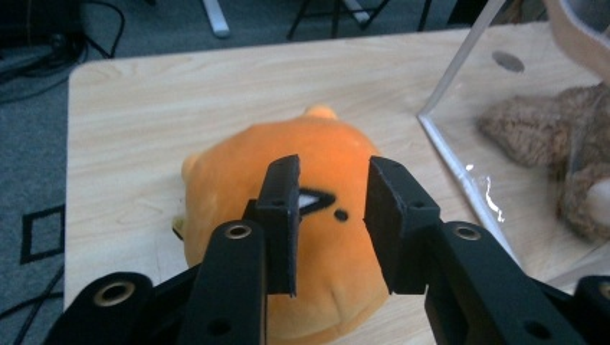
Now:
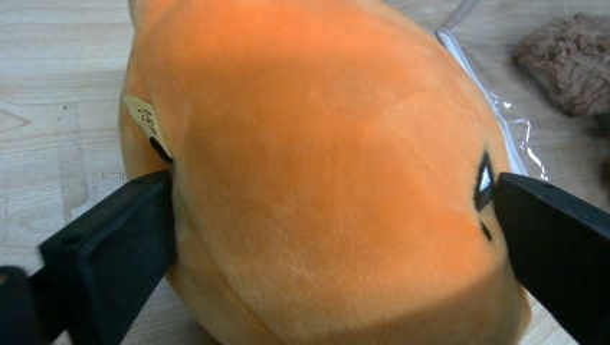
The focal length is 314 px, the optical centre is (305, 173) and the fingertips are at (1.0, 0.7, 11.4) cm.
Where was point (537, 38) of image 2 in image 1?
[490, 114]
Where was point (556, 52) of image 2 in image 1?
[505, 124]
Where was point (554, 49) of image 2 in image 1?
[503, 122]
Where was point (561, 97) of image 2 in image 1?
[516, 155]
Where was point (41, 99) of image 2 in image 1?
[167, 196]
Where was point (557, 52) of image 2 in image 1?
[506, 124]
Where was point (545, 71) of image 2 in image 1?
[501, 137]
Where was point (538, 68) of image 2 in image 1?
[495, 135]
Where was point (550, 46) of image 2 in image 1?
[500, 120]
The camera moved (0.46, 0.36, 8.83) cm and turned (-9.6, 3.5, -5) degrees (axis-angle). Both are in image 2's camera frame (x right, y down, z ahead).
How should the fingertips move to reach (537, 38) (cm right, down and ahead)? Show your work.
Match in image 1: (490, 114)
Lens distortion: small
Without the rotation = (490, 114) rotated by (9.6, -3.5, 5) degrees = (479, 76)
Disparity in x = 479 - 537 = -58 px
Pixels from centre = 479 - 305 = 174 px
Depth = (focal length × move right - pixels from centre × move ahead) / disparity = (314 × 0.46 - 174 × 8.83) / (-58) = (144.44 - 1536.42) / (-58) = -1391.98 / (-58) = 24.0 cm
Right of the camera ≈ 18.0 cm
Down from the camera ≈ -10.5 cm
From the fingertips = (right, down, depth) - fingertips = (18.0, -10.5, 24.0) - (1.0, 0.7, 11.4) = (17.0, -11.2, 12.6) cm
Between the fingers? no
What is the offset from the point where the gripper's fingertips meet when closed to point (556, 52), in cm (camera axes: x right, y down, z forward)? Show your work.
Match in image 1: (505, 124)
Lens distortion: small
Without the rotation = (505, 124) rotated by (9.6, -3.5, 5) degrees = (491, 88)
Disparity in x = 491 - 556 = -65 px
Pixels from centre = 491 - 305 = 186 px
Depth = (focal length × move right - pixels from centre × move ahead) / disparity = (314 × 0.46 - 186 × 8.83) / (-65) = (144.44 - 1642.38) / (-65) = -1497.94 / (-65) = 23.0 cm
Right of the camera ≈ 18.6 cm
Down from the camera ≈ -9.0 cm
From the fingertips = (right, down, depth) - fingertips = (18.6, -9.0, 23.0) - (1.0, 0.7, 11.4) = (17.6, -9.7, 11.6) cm
Between the fingers? no
